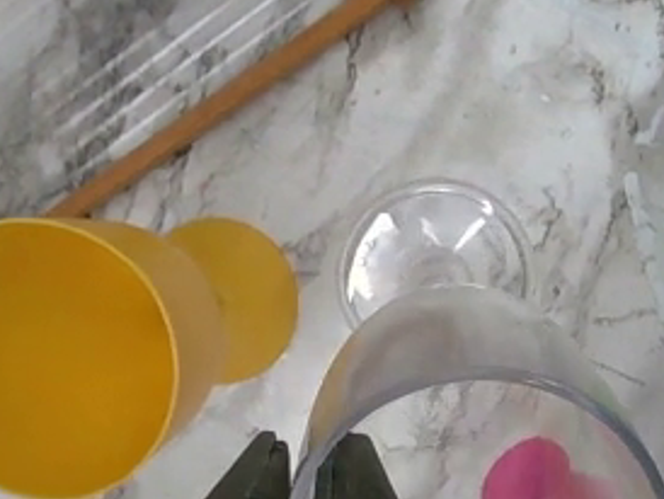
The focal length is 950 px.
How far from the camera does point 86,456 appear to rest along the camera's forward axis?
0.940ft

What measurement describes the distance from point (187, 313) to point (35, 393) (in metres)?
0.072

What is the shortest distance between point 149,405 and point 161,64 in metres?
0.171

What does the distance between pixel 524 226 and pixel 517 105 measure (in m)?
0.050

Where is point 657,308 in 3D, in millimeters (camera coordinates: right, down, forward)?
(136, 25, 391)

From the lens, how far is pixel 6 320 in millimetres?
309

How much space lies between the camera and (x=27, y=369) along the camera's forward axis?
31.5 cm

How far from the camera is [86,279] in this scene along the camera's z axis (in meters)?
0.333

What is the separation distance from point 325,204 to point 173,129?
7.2 cm

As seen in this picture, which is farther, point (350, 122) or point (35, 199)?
point (35, 199)

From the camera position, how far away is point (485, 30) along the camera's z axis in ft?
1.312

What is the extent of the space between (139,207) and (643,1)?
0.231 meters

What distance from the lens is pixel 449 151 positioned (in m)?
0.405

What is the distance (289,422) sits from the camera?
42.5 centimetres

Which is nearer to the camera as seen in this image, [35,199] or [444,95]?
[444,95]

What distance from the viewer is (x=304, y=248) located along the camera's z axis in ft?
1.375

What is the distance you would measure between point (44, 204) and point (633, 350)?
0.884 feet

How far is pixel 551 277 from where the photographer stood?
40.0cm

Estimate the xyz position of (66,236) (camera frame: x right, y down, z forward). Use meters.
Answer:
(-0.079, -0.003, 0.288)

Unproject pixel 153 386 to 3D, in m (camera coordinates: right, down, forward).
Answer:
(-0.064, 0.050, 0.342)
